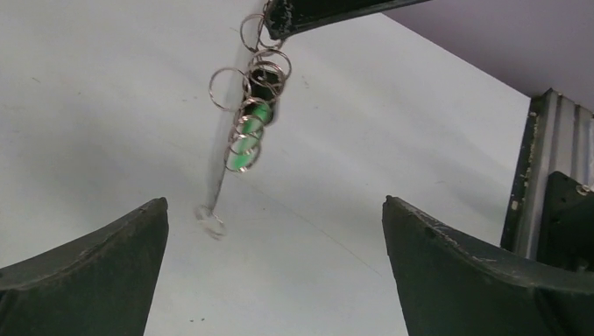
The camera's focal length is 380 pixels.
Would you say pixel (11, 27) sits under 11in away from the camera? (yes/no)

no

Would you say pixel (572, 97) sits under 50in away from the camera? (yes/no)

yes

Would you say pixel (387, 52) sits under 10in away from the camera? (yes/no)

no

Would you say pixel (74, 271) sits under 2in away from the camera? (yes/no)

no

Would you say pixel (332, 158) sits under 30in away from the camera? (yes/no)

yes

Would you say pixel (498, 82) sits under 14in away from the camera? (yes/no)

no

